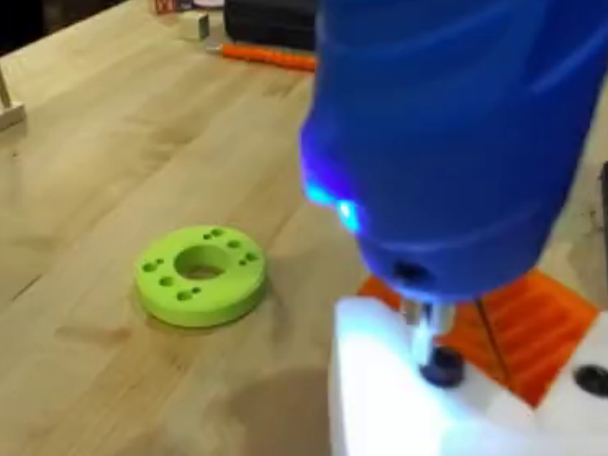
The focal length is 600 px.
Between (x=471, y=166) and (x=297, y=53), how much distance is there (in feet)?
2.324

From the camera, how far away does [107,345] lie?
0.369m

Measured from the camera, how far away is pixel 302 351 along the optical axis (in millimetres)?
370

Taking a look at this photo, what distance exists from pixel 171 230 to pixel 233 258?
3.18 inches

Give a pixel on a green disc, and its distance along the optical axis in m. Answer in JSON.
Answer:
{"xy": [200, 274], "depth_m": 0.418}

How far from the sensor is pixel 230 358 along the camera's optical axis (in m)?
0.364

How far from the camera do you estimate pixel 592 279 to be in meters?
0.436

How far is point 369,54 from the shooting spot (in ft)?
0.350

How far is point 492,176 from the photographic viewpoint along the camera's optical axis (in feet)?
0.359

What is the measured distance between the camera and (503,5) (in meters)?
0.097

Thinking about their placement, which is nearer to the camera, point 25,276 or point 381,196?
point 381,196

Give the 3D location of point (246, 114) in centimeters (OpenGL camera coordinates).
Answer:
(-6.1, 12.1, -63.1)

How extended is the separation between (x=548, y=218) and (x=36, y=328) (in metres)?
0.343

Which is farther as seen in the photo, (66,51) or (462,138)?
(66,51)

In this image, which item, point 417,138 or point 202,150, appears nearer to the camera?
point 417,138

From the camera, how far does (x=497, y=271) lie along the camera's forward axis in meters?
0.127

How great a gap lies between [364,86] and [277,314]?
0.981 ft

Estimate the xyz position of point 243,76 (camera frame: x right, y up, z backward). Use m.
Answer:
(-0.072, 0.182, -0.713)
